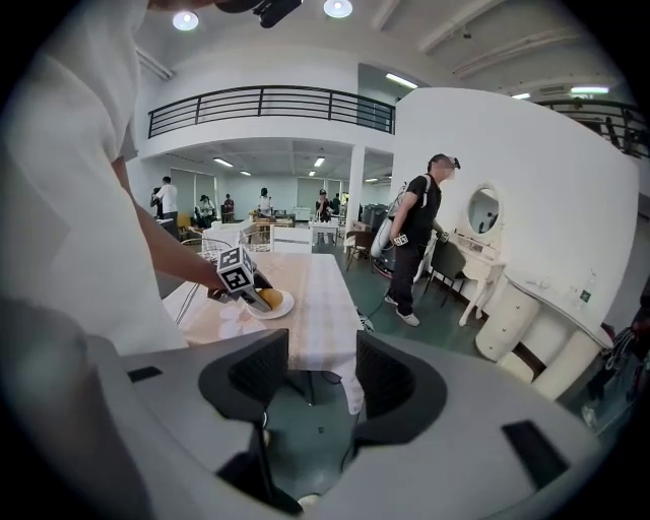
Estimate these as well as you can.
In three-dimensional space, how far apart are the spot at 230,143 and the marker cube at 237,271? 13.9 feet
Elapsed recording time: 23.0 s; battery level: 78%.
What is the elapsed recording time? 23.0 s
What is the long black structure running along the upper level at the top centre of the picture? It is a metal railing along a balcony.
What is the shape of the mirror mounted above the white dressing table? The mirror is oval.
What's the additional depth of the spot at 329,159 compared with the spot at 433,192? 10.4 feet
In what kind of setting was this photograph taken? It was taken in a large indoor room with white walls, a green floor and an upper level.
